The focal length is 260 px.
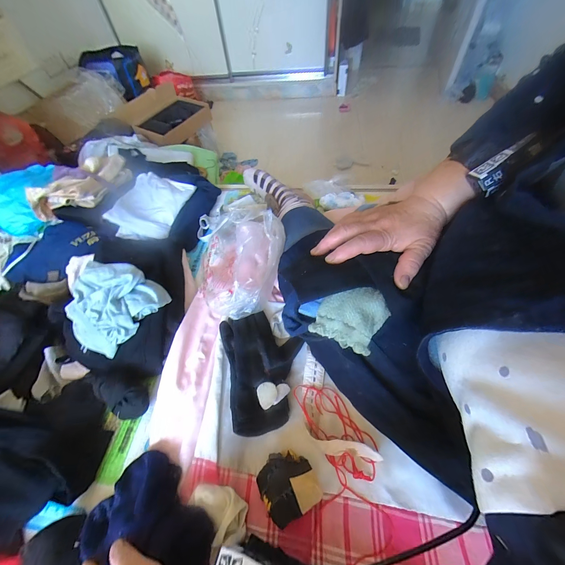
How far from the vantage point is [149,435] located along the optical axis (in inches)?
16.25

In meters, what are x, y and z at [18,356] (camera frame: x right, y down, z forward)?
(-0.505, 0.142, 0.489)

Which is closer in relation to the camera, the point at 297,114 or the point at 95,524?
the point at 95,524

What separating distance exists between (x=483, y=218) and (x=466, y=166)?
3.76 inches

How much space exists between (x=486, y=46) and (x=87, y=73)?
2.388m

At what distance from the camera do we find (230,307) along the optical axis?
0.488m

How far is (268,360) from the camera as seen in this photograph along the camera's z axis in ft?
1.541

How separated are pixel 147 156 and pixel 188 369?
95.4cm

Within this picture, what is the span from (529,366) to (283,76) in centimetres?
237.5

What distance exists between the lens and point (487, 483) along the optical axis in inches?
6.03

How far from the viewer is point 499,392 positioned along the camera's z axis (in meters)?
0.164

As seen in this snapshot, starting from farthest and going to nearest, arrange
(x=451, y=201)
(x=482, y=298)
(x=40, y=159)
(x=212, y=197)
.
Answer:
(x=40, y=159) > (x=212, y=197) > (x=451, y=201) > (x=482, y=298)

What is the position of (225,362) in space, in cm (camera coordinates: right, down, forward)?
(-10.7, 14.9, 47.8)

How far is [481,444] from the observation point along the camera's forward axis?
16.9 centimetres

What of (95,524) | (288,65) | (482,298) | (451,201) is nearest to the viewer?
(482,298)

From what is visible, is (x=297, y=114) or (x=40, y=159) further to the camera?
(x=297, y=114)

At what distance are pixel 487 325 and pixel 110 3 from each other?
273.5 cm

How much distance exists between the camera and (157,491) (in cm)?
36.2

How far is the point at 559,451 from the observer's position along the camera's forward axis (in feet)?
0.397

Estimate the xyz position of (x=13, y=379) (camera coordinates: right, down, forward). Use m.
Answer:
(-0.495, 0.179, 0.470)

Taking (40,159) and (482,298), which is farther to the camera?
(40,159)

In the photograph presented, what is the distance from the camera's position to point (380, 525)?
36.0 cm

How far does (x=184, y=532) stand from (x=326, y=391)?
0.277 m
